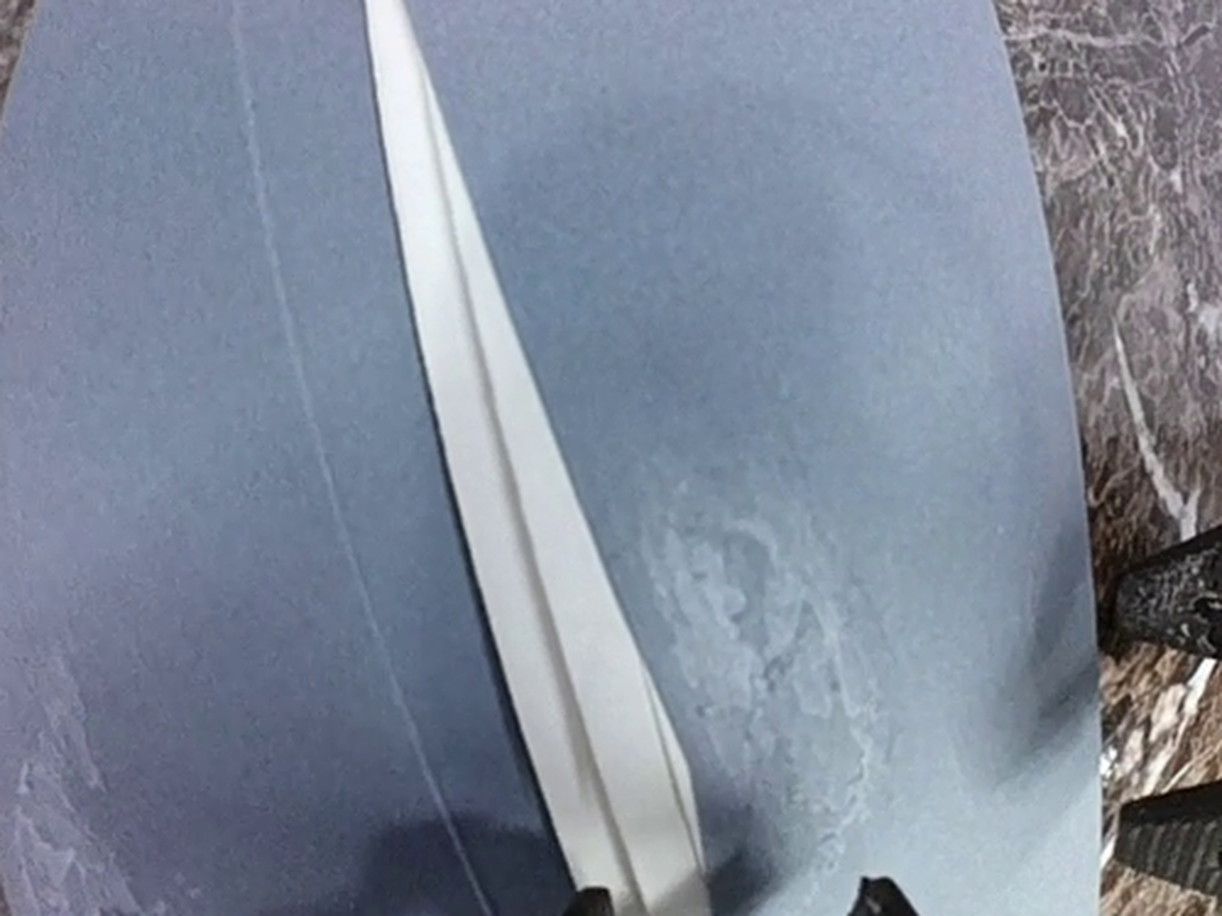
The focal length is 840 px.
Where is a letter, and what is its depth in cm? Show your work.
Position in the image: (525, 557)
Opposite edges: (470, 555), (580, 514)
Apparent size = √((580 − 470)² + (555 − 514)²) = 117 px
True size ≈ 1.3 cm
Distance = focal length × true size / apparent size = 840 × 1.3 / 117 = 9.3 cm
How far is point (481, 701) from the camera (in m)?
0.09
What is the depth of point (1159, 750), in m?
0.16
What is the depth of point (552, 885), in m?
0.09
